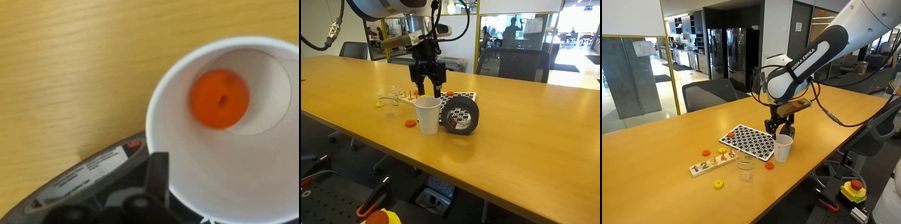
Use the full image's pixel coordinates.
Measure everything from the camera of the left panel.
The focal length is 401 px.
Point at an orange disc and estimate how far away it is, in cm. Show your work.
Position in the image: (213, 109)
Endpoints: (218, 69), (218, 129)
Apparent span = 129 - 69 = 60 px
True span ≈ 3.8 cm
Depth = focal length × true span / apparent span = 401 × 3.8 / 60 = 25.4 cm
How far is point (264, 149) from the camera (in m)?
0.254
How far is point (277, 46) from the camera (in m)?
0.162
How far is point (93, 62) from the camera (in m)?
0.288
